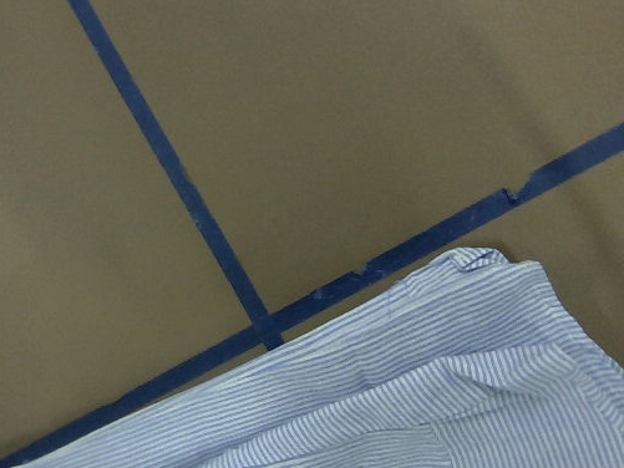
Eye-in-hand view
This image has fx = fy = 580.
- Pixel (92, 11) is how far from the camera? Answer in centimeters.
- 27.9 cm.
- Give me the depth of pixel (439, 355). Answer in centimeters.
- 24.8 cm.
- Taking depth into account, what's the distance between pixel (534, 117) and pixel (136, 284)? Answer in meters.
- 0.197 m.
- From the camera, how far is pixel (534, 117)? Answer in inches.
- 9.2 in.
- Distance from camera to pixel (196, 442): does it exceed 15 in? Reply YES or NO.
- NO.
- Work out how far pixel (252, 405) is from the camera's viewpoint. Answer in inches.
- 10.7 in.
